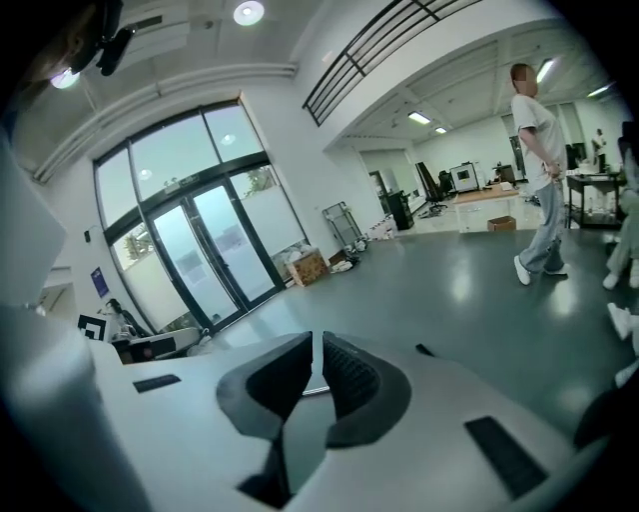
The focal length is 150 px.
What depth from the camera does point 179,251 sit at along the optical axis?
2.03 metres

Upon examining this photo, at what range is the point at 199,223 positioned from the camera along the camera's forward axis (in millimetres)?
2191

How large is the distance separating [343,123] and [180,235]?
3.52 meters

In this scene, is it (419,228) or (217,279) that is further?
(419,228)

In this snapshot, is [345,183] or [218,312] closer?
[218,312]

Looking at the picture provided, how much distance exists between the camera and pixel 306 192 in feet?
9.49

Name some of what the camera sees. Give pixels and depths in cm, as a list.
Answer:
- nozzle (422, 350): 75.2 cm

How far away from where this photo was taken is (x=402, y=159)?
5181 mm

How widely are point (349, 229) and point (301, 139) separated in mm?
2273

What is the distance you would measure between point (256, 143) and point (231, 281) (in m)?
2.84

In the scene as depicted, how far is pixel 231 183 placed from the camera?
2409 mm

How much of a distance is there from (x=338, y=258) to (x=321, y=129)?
9.314 ft

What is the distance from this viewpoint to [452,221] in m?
2.87

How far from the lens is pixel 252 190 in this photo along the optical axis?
2667 millimetres

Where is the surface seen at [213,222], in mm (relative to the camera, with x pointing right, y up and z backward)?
(-1834, 627, -2310)

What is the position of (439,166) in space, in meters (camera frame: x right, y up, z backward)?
(5.176, 3.896, -4.798)

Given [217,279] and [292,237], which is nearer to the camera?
[217,279]

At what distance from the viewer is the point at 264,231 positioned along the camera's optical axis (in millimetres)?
2802
